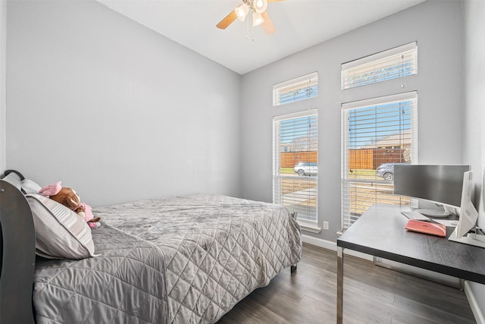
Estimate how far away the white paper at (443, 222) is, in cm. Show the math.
Opposite edges: (431, 219), (458, 221)
Physical size ≈ 19.7 cm
Size in pixels = sqrt((458 - 431)^2 + (221 - 219)^2) = 27 px
Focal length ≈ 200 px
Depth = focal length * physical size / size in pixels = 200 * 19.7 / 27 = 145.9 cm
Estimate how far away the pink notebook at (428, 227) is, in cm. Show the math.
Opposite edges: (406, 224), (446, 231)
Physical size ≈ 26.7 cm
Size in pixels = sqrt((446 - 406)^2 + (231 - 224)^2) = 41 px
Depth = focal length * physical size / size in pixels = 200 * 26.7 / 41 = 130.2 cm
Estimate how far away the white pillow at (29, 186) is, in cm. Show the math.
Opposite edges: (21, 187), (41, 187)
Physical size ≈ 14.8 cm
Size in pixels = 41 - 21 = 20 px
Depth = focal length * physical size / size in pixels = 200 * 14.8 / 20 = 148.0 cm
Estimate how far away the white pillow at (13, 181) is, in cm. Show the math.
Opposite edges: (1, 178), (21, 189)
Physical size ≈ 16.4 cm
Size in pixels = sqrt((21 - 1)^2 + (189 - 178)^2) = 23 px
Depth = focal length * physical size / size in pixels = 200 * 16.4 / 23 = 142.6 cm
